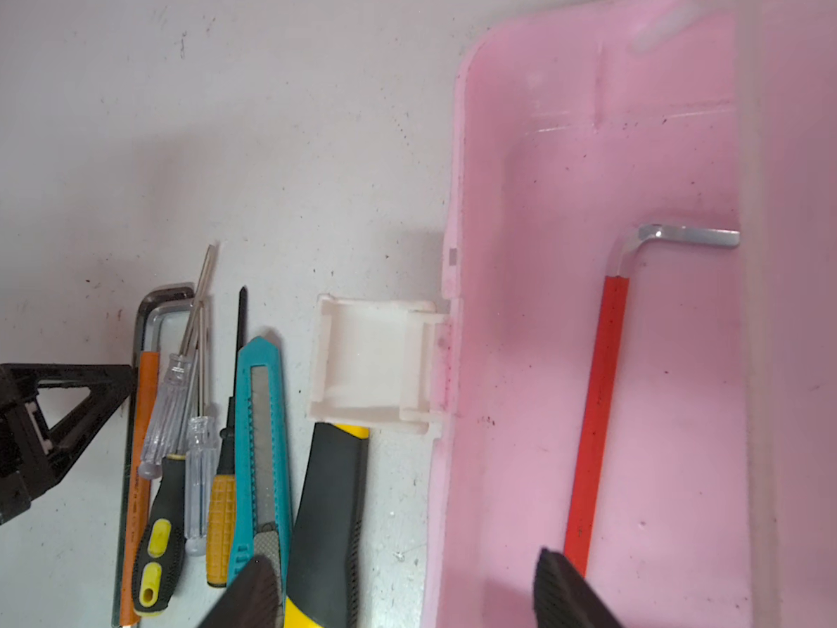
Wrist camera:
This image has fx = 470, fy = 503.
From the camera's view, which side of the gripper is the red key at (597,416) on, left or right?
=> Right
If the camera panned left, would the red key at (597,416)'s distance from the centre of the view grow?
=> Yes
